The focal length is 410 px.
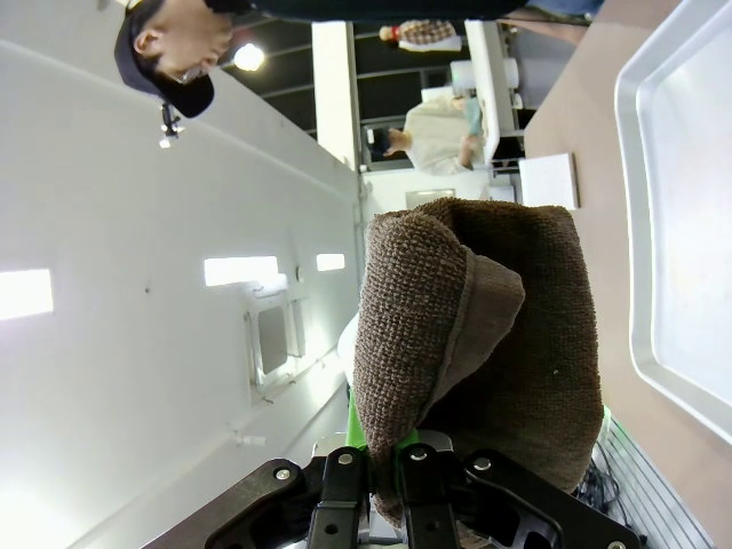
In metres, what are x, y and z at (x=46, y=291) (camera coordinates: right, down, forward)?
(-1.357, 0.035, 1.406)

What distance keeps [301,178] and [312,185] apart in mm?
316

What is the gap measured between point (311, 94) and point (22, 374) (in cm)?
546.8

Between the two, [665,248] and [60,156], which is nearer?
[665,248]

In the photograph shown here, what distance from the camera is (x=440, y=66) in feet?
17.986

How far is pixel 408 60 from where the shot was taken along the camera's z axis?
18.273 feet

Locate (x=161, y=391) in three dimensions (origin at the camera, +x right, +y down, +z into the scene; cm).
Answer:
(-113.4, 60.5, 208.3)

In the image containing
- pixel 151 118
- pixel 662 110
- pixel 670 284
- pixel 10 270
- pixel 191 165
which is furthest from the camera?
pixel 191 165

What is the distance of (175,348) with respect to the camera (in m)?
2.251

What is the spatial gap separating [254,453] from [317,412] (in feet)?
4.241

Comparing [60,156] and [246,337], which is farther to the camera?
[246,337]

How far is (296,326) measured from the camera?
12.728 ft

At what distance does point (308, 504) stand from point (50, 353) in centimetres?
187.2

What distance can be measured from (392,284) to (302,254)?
4.160 m

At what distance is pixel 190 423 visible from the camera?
227.2cm

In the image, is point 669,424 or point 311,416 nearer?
point 669,424

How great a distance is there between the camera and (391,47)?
5.582 m

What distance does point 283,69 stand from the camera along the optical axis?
221.76 inches

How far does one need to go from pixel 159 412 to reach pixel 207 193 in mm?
1470

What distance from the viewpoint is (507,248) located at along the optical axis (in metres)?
0.132

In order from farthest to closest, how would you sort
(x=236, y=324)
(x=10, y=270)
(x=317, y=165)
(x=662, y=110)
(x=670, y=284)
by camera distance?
(x=317, y=165)
(x=236, y=324)
(x=10, y=270)
(x=670, y=284)
(x=662, y=110)

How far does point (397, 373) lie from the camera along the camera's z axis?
0.343 ft

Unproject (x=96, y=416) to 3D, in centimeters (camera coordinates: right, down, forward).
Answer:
(-125.5, 62.5, 159.4)
